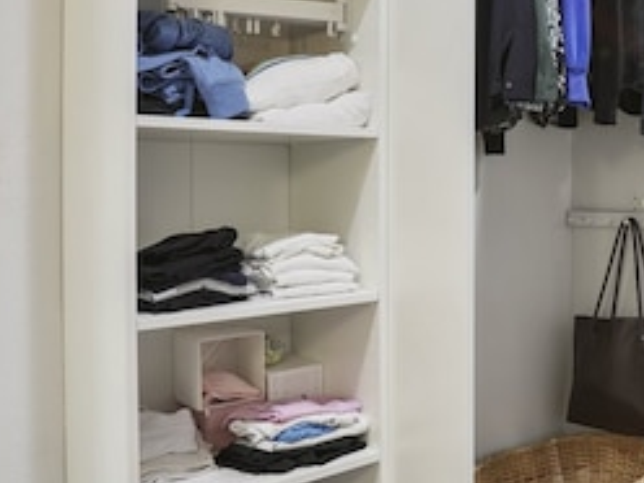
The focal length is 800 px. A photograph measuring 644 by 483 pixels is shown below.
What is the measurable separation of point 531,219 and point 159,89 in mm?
1317

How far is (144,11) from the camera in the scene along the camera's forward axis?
63.3 inches

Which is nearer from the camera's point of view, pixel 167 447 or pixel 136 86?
pixel 136 86

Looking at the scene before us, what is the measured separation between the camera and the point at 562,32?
1.76m

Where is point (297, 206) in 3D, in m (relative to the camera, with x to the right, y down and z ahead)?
(-0.04, -0.08, 1.85)

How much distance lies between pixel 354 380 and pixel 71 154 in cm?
69

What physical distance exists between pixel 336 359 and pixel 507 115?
65 centimetres

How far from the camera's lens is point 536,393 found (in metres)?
2.45

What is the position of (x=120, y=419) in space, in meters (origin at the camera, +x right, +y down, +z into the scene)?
(-0.30, 0.28, 1.40)

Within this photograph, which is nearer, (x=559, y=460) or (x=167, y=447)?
(x=167, y=447)

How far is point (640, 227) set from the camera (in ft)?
7.47

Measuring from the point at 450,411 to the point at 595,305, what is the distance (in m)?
1.07

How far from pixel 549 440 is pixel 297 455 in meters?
1.15

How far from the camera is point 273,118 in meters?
1.52

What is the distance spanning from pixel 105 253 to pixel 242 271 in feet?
0.82

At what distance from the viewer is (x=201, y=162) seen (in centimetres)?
176

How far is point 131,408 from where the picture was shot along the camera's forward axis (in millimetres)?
1384

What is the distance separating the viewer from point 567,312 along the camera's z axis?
2.49m

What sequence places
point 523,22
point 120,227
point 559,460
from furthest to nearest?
point 559,460 → point 523,22 → point 120,227

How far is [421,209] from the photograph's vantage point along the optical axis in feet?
5.10

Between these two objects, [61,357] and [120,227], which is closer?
[120,227]

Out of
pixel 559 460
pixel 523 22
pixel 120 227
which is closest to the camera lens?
pixel 120 227

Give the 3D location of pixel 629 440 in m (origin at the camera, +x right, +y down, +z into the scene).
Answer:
(0.94, 0.61, 2.34)
